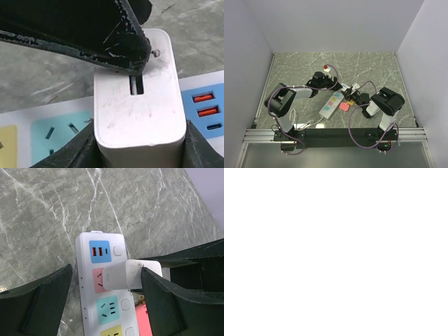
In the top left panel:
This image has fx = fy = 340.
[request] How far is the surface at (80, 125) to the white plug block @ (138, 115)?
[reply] 83 millimeters.
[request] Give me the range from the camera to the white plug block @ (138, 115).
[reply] 119 millimeters.
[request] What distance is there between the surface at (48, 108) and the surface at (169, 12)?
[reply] 141 millimeters.
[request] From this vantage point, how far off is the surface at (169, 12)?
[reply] 288 millimeters.
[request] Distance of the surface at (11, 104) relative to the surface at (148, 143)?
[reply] 161 millimeters.
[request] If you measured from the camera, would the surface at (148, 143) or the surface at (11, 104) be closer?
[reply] The surface at (148, 143).
